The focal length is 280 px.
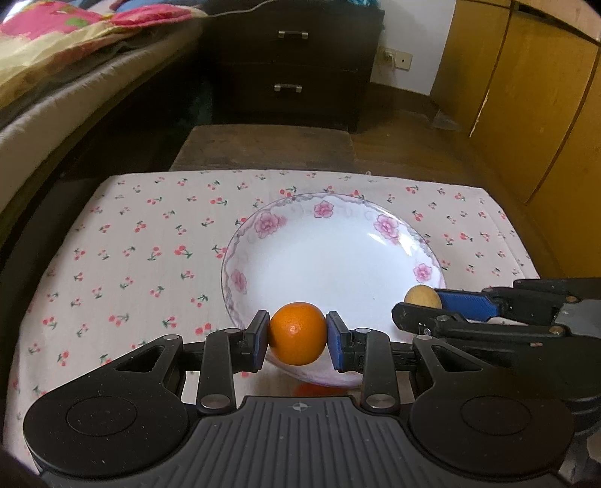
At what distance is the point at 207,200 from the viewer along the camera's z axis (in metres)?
0.30

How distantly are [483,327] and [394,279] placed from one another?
0.466 ft

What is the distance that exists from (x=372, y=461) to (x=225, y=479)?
2.8cm

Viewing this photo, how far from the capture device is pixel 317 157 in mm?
399

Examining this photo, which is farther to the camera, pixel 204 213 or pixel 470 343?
pixel 204 213

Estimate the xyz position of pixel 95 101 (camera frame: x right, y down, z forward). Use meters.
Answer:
(-0.286, -0.215, 0.274)

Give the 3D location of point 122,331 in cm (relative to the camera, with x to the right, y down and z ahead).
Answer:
(-14.7, 6.4, 19.3)

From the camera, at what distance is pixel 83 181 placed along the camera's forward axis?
0.28m

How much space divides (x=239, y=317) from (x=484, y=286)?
0.837 feet

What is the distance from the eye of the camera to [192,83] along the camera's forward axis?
663 mm

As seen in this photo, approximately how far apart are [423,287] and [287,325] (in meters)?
0.10

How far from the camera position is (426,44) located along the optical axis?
0.95 m

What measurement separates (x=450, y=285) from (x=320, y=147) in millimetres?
284

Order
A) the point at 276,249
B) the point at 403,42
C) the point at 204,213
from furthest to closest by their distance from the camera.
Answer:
the point at 403,42 → the point at 204,213 → the point at 276,249

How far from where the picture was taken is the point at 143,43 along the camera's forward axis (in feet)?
1.21

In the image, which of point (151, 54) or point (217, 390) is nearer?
point (217, 390)

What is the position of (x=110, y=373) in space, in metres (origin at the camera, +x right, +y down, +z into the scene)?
(-0.054, 0.034, 0.062)

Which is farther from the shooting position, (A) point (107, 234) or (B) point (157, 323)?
(A) point (107, 234)

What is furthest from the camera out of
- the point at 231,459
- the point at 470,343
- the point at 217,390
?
the point at 470,343

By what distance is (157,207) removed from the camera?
29.0 cm

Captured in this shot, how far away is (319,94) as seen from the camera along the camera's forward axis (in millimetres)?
861

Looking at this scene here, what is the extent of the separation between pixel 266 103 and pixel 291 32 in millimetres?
277

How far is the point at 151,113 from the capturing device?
465 mm
